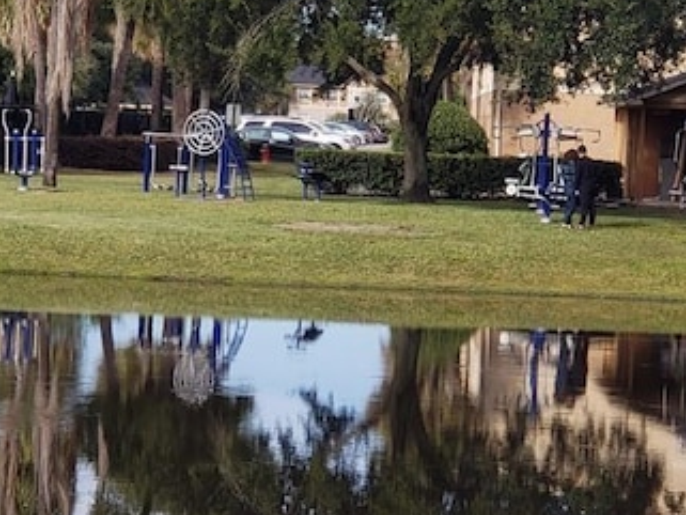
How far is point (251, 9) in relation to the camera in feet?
128

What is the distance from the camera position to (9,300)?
974 inches

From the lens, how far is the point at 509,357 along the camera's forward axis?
68.7 feet

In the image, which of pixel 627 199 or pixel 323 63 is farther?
pixel 627 199

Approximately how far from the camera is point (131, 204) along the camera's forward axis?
36.7 m

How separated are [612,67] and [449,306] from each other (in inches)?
244

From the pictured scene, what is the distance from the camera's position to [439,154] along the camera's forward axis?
48.1 meters

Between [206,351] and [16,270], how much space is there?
8.81 meters

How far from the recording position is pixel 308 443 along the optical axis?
15.0 meters

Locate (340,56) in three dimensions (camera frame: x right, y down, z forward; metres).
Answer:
(-0.04, -3.83, 38.12)

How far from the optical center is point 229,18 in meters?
39.2

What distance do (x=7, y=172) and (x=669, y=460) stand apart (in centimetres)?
3740

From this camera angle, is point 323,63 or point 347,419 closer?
point 347,419

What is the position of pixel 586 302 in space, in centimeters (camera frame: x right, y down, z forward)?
(338, 62, 2791)

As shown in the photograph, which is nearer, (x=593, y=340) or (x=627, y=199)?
(x=593, y=340)

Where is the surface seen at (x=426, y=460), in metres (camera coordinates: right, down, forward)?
(0.60, 1.46, 14.48)

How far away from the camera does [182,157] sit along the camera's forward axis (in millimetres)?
42072

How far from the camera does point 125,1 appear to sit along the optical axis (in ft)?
132

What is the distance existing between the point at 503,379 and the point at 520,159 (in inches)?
1144

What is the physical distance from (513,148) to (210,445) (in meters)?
40.3

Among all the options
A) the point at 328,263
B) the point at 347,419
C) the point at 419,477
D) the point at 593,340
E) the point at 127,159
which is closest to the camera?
the point at 419,477

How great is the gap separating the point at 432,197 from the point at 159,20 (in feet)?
25.6

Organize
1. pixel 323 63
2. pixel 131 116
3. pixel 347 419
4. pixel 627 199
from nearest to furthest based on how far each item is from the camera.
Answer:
pixel 347 419
pixel 323 63
pixel 627 199
pixel 131 116
